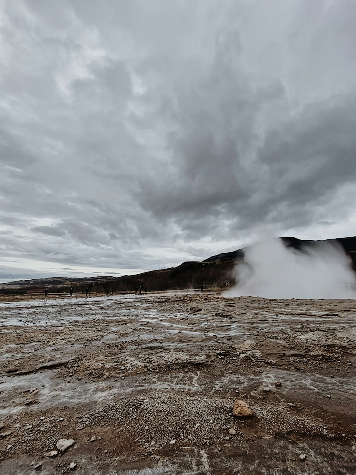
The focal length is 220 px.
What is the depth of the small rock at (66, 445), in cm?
299.8
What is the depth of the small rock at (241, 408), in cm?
357.8
